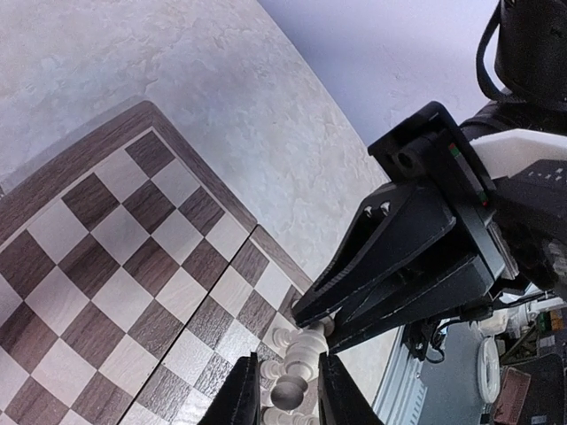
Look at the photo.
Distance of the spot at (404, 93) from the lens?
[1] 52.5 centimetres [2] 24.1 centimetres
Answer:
1
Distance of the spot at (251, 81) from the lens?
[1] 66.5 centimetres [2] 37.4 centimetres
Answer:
2
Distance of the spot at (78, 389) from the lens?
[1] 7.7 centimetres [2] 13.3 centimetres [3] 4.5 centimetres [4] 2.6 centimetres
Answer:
2
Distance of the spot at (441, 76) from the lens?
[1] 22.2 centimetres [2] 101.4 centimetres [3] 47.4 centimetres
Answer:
3
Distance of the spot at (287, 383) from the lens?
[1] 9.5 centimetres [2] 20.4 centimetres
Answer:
1
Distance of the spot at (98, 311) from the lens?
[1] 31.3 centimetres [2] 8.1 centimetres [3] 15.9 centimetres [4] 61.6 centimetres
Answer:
3
